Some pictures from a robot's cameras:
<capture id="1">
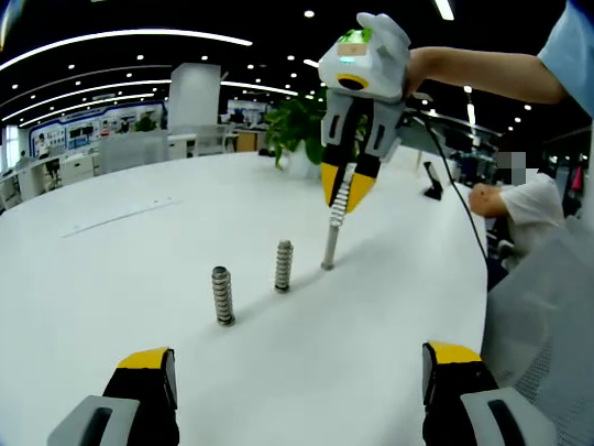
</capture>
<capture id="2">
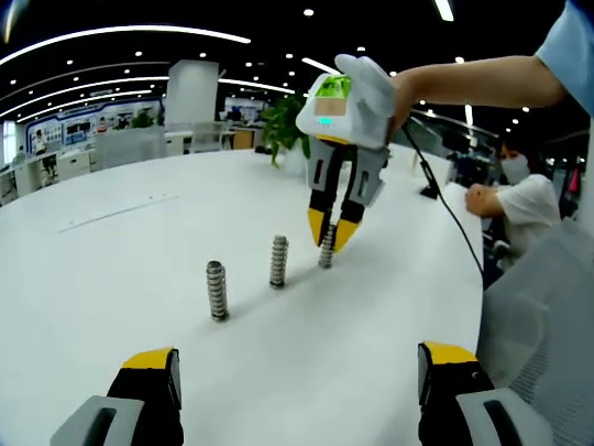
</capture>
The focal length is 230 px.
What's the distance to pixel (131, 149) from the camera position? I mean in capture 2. 41.5 inches
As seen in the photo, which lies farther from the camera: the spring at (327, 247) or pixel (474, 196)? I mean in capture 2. pixel (474, 196)
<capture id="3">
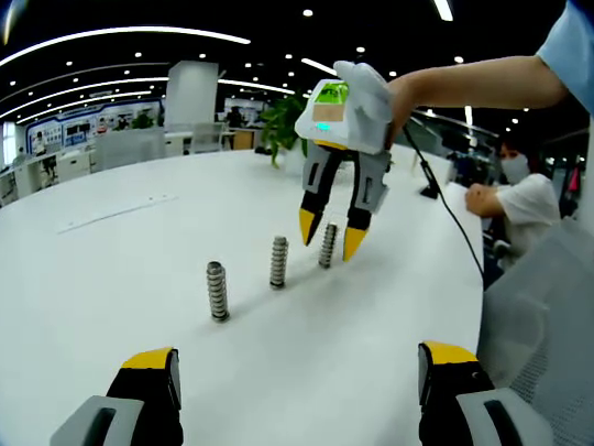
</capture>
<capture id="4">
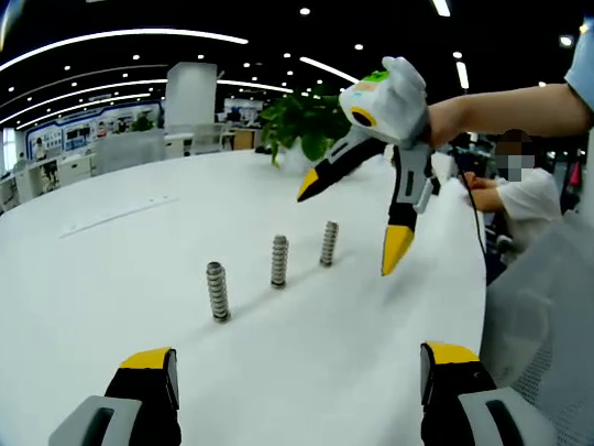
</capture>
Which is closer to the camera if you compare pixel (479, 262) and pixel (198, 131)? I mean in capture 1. pixel (479, 262)
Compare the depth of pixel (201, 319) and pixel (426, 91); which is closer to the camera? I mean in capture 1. pixel (201, 319)
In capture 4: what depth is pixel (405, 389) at 5.4 inches
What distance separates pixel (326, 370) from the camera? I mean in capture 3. 6.2 inches
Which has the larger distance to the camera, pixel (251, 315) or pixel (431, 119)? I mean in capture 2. pixel (431, 119)
